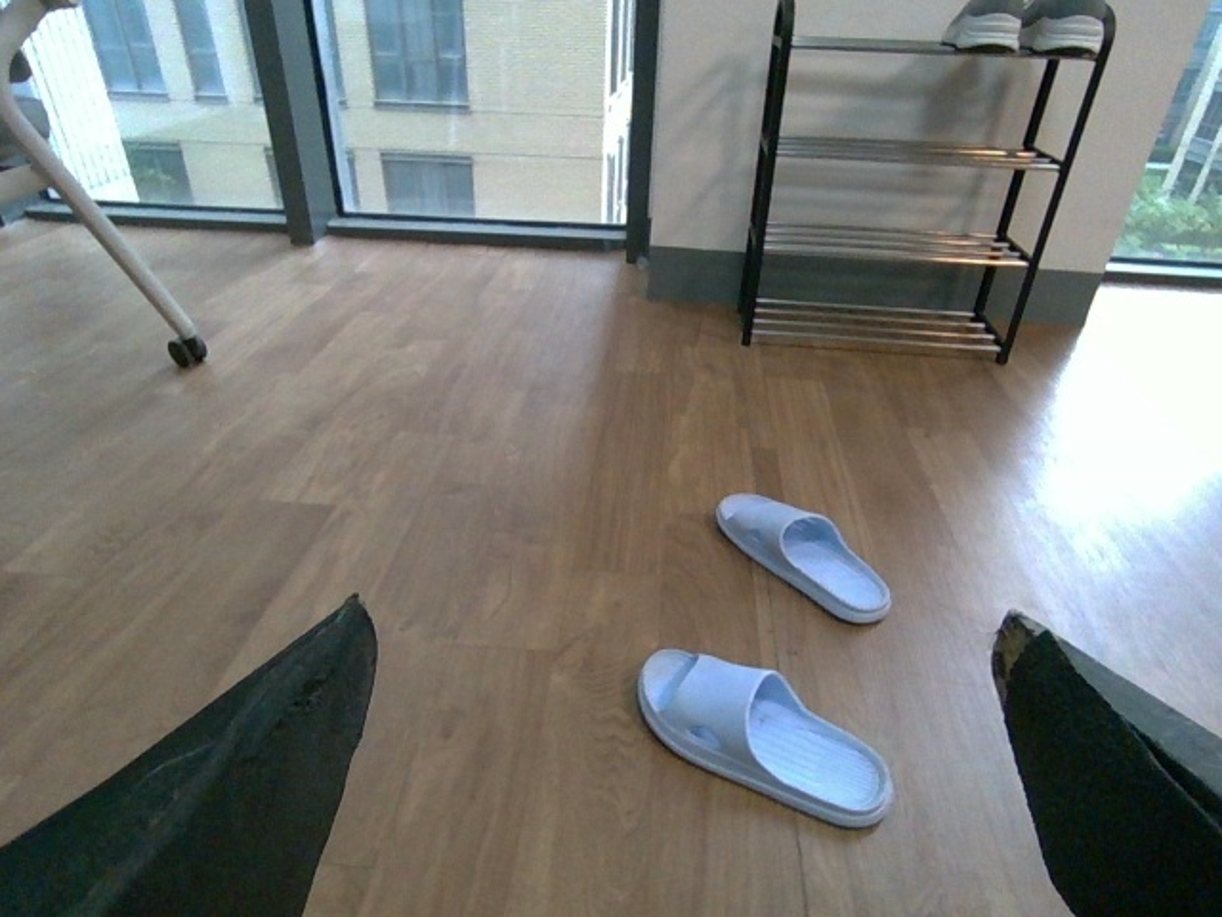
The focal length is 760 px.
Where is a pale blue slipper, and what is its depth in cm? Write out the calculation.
Location: (795, 543)
Edges: (731, 497), (889, 607)
Size in pixels = sqrt((889 - 731)**2 + (607 - 497)**2) = 193 px
Real size ~ 22.6 cm
Depth = focal length * real size / size in pixels = 760 * 22.6 / 193 = 89.0 cm
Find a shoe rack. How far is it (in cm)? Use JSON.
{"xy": [995, 335], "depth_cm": 144.7}
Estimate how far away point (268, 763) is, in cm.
7.6
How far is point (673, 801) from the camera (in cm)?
63.3
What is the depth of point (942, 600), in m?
0.843
